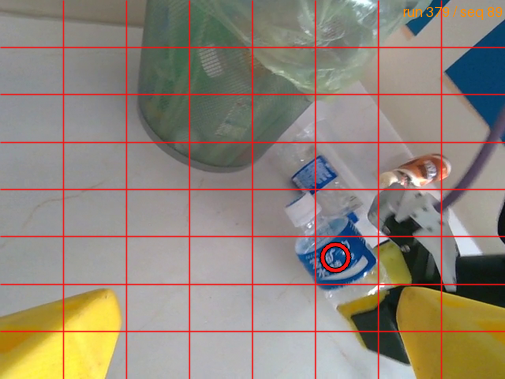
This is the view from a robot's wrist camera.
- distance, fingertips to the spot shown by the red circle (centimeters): 20
